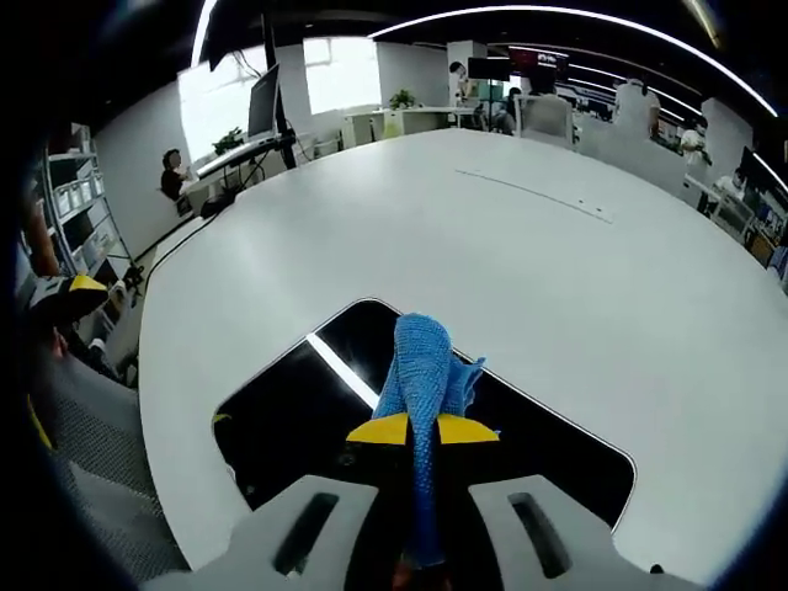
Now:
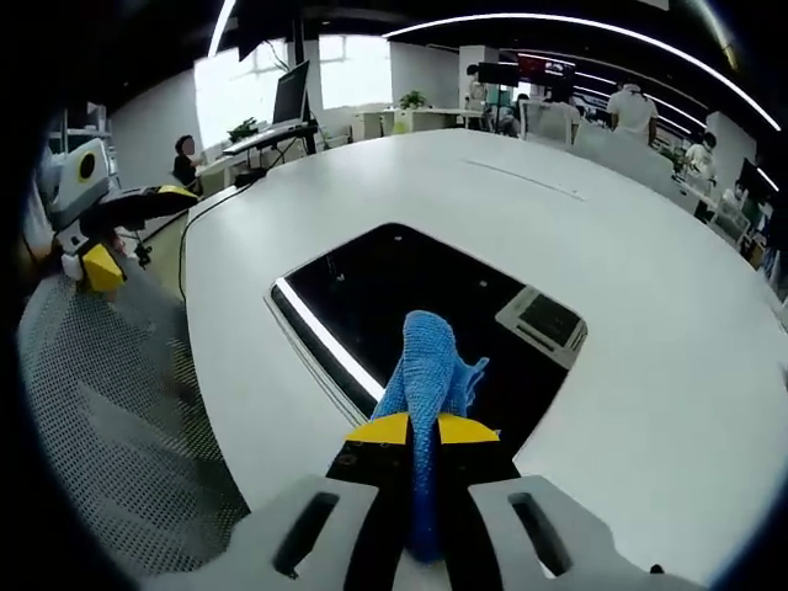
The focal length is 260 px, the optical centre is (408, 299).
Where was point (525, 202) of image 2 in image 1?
[548, 235]
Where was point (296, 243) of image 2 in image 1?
[246, 325]
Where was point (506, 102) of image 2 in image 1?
[498, 97]
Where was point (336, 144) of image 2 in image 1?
[325, 151]
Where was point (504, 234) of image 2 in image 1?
[531, 304]
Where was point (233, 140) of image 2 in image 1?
[218, 153]
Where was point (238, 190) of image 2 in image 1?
[205, 221]
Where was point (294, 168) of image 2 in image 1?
[267, 189]
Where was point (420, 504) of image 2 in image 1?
on the gripper
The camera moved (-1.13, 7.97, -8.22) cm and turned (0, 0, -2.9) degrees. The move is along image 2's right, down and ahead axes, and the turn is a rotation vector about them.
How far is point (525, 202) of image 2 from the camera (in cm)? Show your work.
In image 1: (548, 235)
Lens distortion: too large to triangulate
Estimated depth: about 33.8 cm
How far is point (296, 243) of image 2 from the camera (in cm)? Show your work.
In image 1: (246, 325)
Lens distortion: too large to triangulate
Estimated depth: about 27.2 cm
